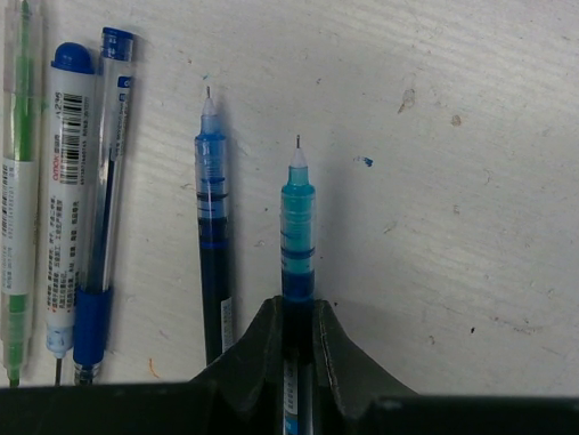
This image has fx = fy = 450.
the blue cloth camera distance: Not visible
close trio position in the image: <63, 185>
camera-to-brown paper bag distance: Not visible
